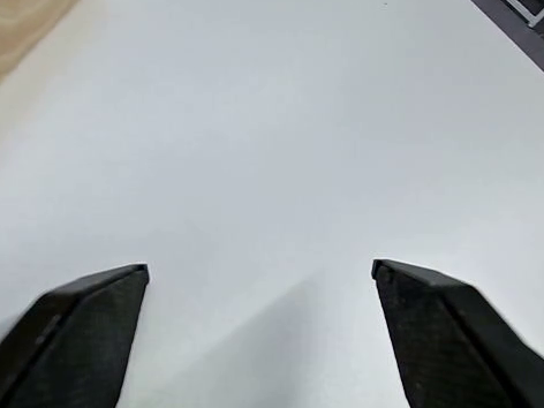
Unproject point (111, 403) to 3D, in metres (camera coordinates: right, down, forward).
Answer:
(-0.037, 0.046, 0.076)

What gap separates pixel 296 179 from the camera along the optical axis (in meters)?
0.157

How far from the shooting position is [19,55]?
134 millimetres

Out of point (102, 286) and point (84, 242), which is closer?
point (102, 286)

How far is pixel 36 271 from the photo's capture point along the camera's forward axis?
104mm

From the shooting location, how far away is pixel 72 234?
11.3 centimetres

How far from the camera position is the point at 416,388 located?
7.5cm

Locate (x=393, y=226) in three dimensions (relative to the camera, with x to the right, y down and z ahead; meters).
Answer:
(0.057, 0.011, 0.162)

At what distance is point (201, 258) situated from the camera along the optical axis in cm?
12.3

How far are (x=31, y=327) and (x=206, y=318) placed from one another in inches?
2.31

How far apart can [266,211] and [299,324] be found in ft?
0.153

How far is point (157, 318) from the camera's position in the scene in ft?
0.351

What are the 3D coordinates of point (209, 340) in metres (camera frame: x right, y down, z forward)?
(-0.020, 0.044, 0.108)

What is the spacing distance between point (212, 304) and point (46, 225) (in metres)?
0.059

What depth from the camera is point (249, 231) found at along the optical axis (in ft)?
0.445

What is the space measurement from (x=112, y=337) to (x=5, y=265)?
0.161 ft

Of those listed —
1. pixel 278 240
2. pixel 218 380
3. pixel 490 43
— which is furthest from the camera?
pixel 490 43

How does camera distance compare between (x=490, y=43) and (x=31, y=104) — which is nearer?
(x=31, y=104)

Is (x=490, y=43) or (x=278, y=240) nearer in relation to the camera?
(x=278, y=240)

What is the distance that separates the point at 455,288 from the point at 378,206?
0.100 meters

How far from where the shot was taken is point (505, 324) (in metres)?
0.059

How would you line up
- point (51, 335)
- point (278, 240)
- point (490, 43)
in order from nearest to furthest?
1. point (51, 335)
2. point (278, 240)
3. point (490, 43)

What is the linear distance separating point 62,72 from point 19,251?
0.076 metres
